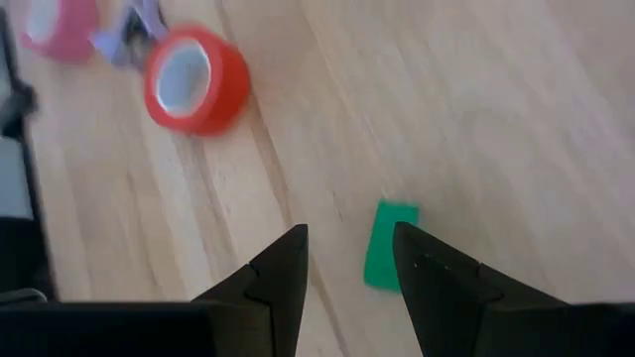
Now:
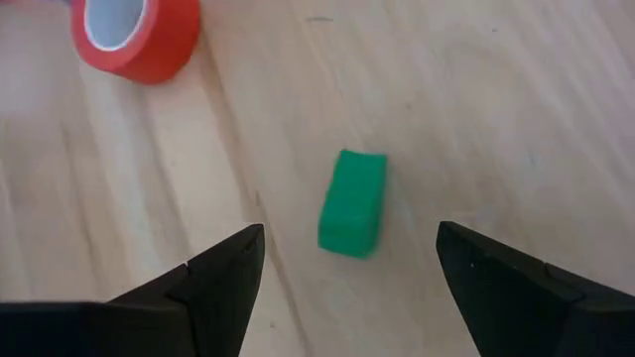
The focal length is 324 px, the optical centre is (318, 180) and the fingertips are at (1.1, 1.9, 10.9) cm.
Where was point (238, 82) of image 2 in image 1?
[284, 136]
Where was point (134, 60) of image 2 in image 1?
[199, 127]
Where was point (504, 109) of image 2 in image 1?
[518, 165]
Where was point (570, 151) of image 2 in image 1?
[576, 202]
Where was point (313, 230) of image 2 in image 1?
[356, 268]
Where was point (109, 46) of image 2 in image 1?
[178, 114]
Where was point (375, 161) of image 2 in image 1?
[409, 211]
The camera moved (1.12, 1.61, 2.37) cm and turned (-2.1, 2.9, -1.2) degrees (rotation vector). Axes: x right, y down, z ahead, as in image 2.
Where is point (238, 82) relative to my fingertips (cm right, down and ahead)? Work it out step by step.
Match in image 1: (284, 136)
Lens distortion: small
Without the rotation = (284, 136) rotated by (2.1, -2.9, 1.2) degrees = (268, 123)
Parallax in y = 123 − 82 = 41 px
Pixels from centre = 123 − 180 = -57 px
Depth = (focal length × move down − pixels from centre × move ahead) ÷ parallax = (324 × 1.61 − (-57) × 2.37) ÷ 41 = (521.64 − (-135.09)) ÷ 41 = 656.73 ÷ 41 = 16.0 cm
Right of the camera = (x − centre x) × depth ÷ focal length = (238 − 318) × 16.0 ÷ 324 = -4.0 cm
Down from the camera = (y − centre y) × depth ÷ focal length = (82 − 180) × 16.0 ÷ 324 = -4.8 cm
Offset = (right, down, depth) − fingertips = (-4.0, -4.8, 16.0) − (1.1, 1.9, 10.9) = (-5.1, -6.7, 5.1) cm
Between the fingers? no
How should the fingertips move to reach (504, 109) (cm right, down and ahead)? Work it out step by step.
Match in image 1: (518, 165)
Lens distortion: small
Without the rotation = (518, 165) rotated by (2.1, -2.9, 1.2) degrees = (497, 158)
Parallax in y = 158 − 109 = 49 px
Pixels from centre = 158 − 180 = -22 px
Depth = (focal length × move down − pixels from centre × move ahead) ÷ parallax = (324 × 1.61 − (-22) × 2.37) ÷ 49 = (521.64 − (-52.14)) ÷ 49 = 573.78 ÷ 49 = 11.7 cm
Right of the camera = (x − centre x) × depth ÷ focal length = (504 − 318) × 11.7 ÷ 324 = 6.7 cm
Down from the camera = (y − centre y) × depth ÷ focal length = (109 − 180) × 11.7 ÷ 324 = -2.6 cm
Offset = (right, down, depth) − fingertips = (6.7, -2.6, 11.7) − (1.1, 1.9, 10.9) = (5.6, -4.5, 0.8) cm
Between the fingers? no
